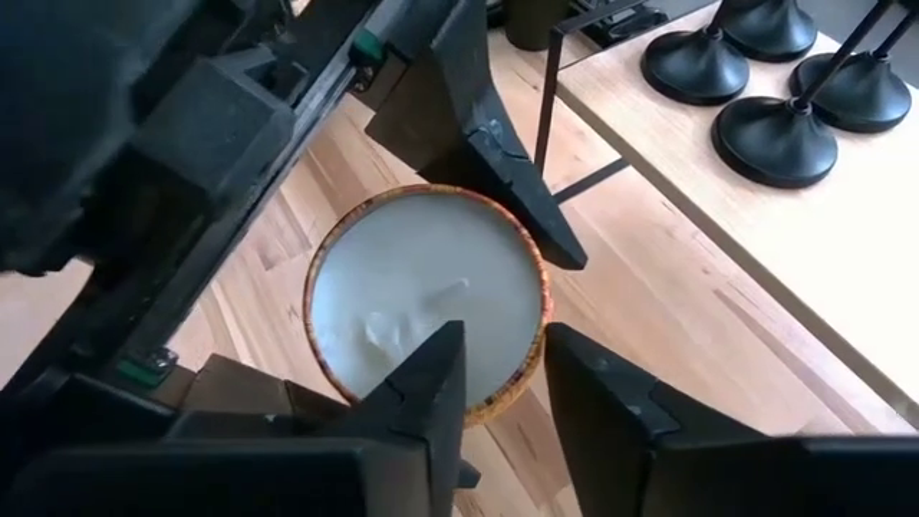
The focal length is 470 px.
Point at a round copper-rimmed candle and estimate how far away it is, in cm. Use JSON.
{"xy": [424, 293], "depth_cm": 11.6}
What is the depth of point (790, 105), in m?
0.26
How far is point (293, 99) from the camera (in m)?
0.09
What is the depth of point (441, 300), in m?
0.11
